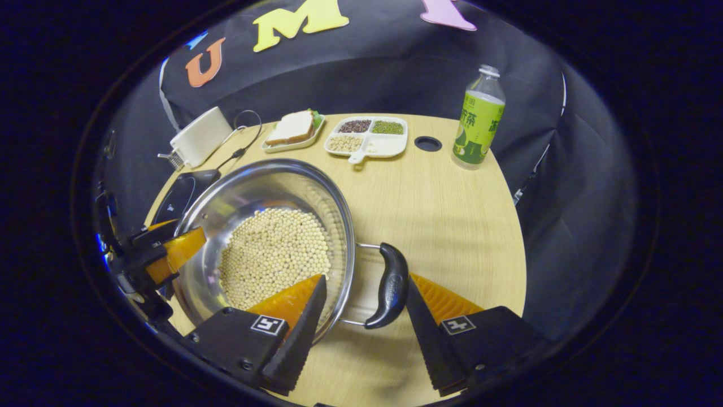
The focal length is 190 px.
Operator: Is the spot at (273, 273) nearer to the point the photo was taken from than the spot at (255, 156)? (yes/no)
Robot: yes
Operator: Looking at this photo, what's the depth of the spot at (255, 235)?
Robot: approx. 22.7 cm
Operator: At what distance from the camera does the spot at (337, 210) appear?
Robot: approx. 16.9 cm
Operator: Camera distance of the spot at (457, 106)?
Robot: approx. 44.7 cm
Operator: Is it the spot at (496, 151) or the spot at (426, 117) that's closer to the camera?
Robot: the spot at (426, 117)
Operator: Taking depth into account, what's the distance between the spot at (255, 235) and the spot at (337, 210)?
Robot: approx. 15.0 cm
